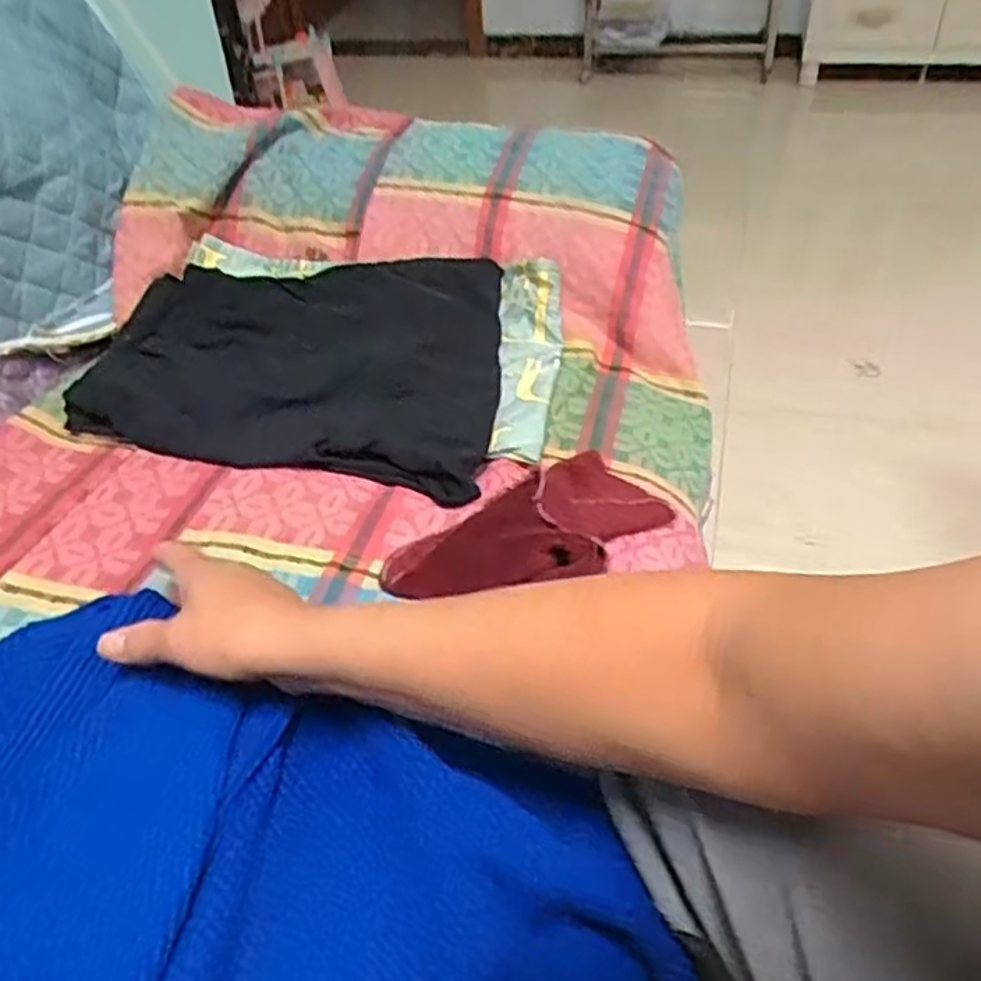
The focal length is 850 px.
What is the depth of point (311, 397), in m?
0.767
